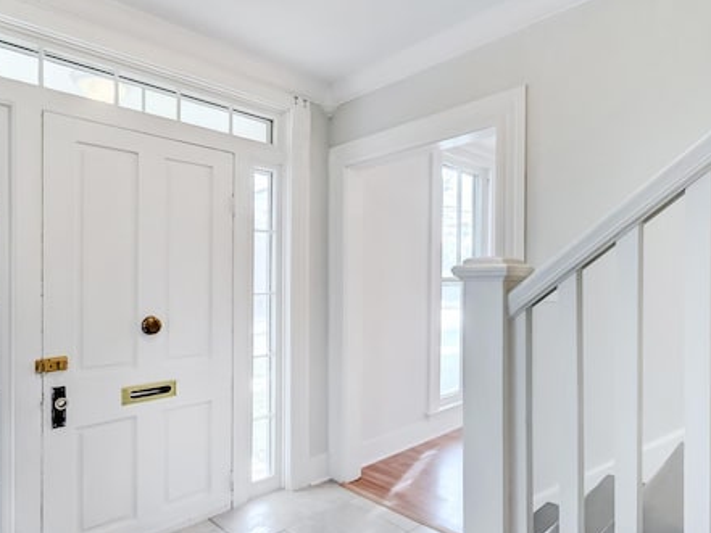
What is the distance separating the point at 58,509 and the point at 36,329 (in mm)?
805

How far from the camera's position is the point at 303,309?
2838mm

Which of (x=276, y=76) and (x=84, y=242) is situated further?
(x=276, y=76)

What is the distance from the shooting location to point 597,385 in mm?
1869

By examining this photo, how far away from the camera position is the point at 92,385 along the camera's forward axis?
205 cm

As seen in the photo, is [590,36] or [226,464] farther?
[226,464]

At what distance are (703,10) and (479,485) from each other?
1801 mm

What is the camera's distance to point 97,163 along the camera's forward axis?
208 cm

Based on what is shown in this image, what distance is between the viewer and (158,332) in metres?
2.27

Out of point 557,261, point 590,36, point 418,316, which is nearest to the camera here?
point 557,261

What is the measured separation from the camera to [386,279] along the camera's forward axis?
343 centimetres

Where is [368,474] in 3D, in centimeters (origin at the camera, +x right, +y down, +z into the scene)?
(8, 140, 304)

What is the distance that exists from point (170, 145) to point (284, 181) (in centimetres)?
72

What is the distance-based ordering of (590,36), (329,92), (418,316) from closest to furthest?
1. (590,36)
2. (329,92)
3. (418,316)

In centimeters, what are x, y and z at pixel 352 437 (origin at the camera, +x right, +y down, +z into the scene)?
(-3, 112, 295)

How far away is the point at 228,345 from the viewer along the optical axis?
2.53 meters

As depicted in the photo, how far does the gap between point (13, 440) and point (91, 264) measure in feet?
2.60

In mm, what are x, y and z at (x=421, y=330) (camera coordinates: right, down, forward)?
(533, 532, 3750)

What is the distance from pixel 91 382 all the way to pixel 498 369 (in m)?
1.84

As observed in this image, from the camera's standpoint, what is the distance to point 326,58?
2.64 metres

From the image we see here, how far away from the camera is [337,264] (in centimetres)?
293

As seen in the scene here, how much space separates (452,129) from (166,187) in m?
1.48

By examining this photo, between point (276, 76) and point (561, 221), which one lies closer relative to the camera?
point (561, 221)
